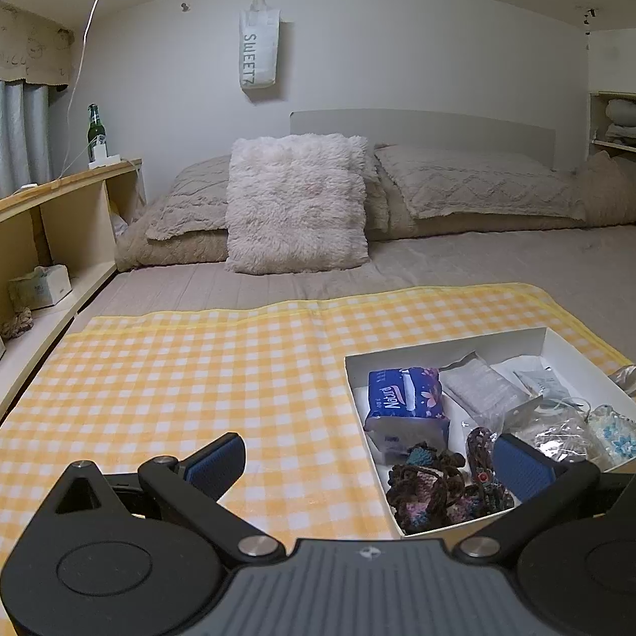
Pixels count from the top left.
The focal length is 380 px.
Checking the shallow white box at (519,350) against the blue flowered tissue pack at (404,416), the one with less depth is the blue flowered tissue pack.
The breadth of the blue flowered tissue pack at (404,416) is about seven centimetres.
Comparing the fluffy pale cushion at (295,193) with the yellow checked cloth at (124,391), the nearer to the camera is the yellow checked cloth.
